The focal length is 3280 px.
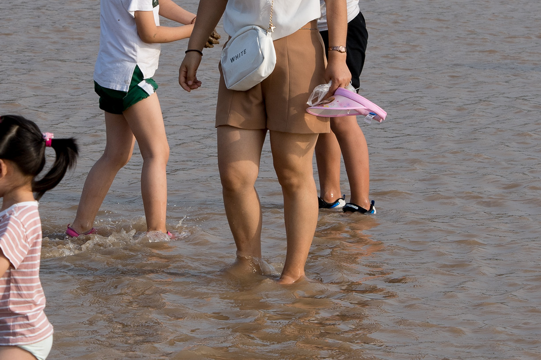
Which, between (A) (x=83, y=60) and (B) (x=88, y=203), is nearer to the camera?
(B) (x=88, y=203)

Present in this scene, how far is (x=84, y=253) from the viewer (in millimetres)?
13308

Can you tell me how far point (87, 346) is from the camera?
36.7 ft

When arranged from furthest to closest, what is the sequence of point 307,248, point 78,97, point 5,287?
point 78,97
point 307,248
point 5,287

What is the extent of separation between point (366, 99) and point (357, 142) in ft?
6.52

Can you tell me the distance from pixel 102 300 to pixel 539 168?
361 cm

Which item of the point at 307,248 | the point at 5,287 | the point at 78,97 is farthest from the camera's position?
the point at 78,97

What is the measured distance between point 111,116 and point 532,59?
6.48m

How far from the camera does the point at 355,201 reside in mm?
14082

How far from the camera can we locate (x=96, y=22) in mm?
21252

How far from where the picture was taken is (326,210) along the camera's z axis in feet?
46.9

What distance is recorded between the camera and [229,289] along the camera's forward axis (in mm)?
12352

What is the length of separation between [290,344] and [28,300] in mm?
2824

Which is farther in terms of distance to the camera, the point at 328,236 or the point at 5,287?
the point at 328,236

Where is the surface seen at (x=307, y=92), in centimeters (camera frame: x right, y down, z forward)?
(13, -32, 1197)

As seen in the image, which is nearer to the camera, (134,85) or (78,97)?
(134,85)

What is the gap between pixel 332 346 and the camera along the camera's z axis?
11.1 m

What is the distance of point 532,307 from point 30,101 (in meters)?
6.22

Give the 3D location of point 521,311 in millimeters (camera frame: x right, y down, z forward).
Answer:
(893, 470, 11735)

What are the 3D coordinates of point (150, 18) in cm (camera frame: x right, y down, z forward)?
(-46, -63, 1266)

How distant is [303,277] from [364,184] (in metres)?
1.56

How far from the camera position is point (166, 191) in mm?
13615

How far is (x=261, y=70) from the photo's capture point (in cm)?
1165
